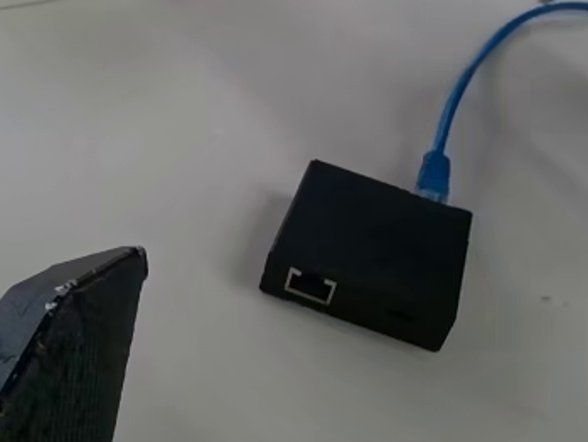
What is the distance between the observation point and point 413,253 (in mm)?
191

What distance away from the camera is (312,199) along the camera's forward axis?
7.77 inches

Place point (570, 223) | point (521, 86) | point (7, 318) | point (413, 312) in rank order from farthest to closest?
point (521, 86) → point (570, 223) → point (413, 312) → point (7, 318)

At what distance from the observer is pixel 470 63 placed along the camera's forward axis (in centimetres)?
29.7

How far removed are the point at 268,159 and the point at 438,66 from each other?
0.345 feet

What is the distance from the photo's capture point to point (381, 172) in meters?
0.239

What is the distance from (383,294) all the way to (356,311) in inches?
0.44

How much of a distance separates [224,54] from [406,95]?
0.251ft

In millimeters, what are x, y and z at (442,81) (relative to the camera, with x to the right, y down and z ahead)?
(65, -60, 286)

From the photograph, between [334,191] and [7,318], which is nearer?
[7,318]

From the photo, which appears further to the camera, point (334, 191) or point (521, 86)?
point (521, 86)

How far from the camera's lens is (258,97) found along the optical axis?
0.256 m

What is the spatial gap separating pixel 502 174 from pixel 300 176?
80mm

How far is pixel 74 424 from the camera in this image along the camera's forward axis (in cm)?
7.4

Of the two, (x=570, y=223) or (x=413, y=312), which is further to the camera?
(x=570, y=223)

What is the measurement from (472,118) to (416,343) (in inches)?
4.61

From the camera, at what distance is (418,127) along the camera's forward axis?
26.0 cm

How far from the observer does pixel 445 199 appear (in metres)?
0.226

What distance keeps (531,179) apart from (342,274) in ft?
0.355

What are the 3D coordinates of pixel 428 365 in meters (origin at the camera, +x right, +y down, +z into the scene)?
(0.039, 0.041, 0.189)

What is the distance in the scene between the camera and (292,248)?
184 mm

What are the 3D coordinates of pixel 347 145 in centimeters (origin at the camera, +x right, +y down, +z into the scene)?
(2.0, -2.7, 24.5)

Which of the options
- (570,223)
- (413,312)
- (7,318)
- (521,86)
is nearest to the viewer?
(7,318)
